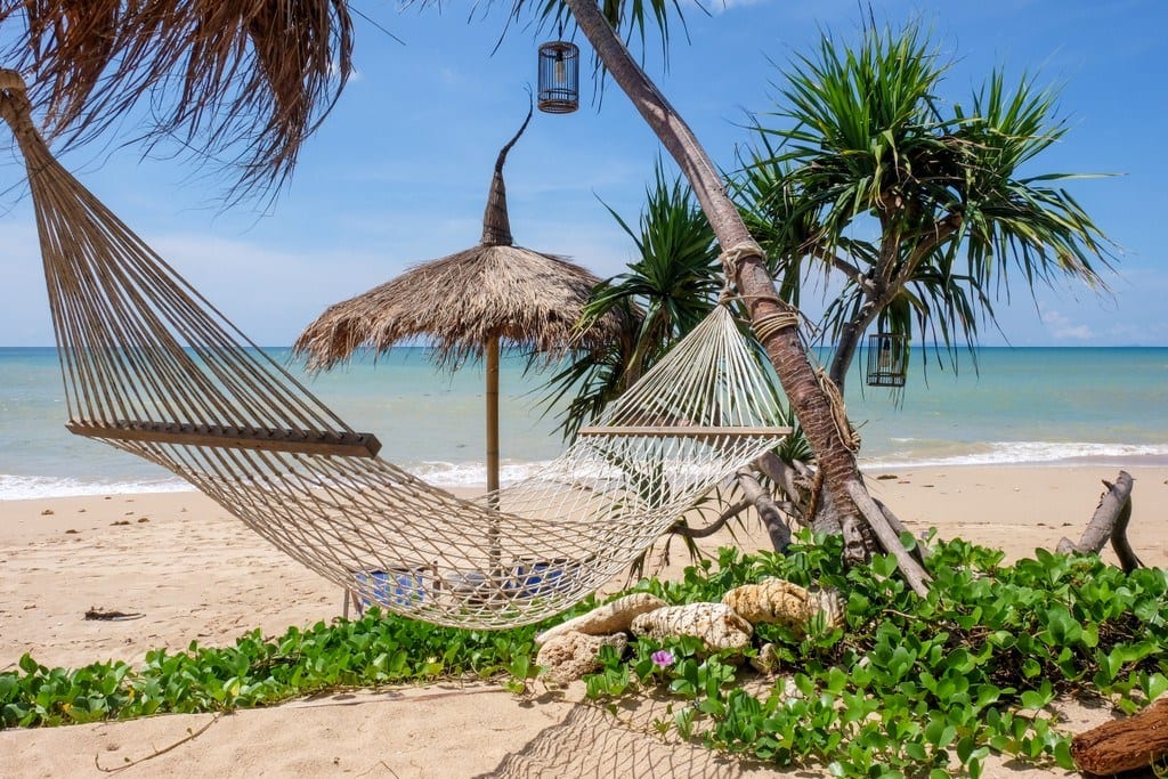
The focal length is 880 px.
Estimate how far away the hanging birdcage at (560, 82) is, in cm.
376.2
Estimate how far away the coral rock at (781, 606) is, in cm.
199.9
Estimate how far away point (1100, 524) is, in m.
2.502
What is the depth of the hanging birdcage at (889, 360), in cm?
310.0
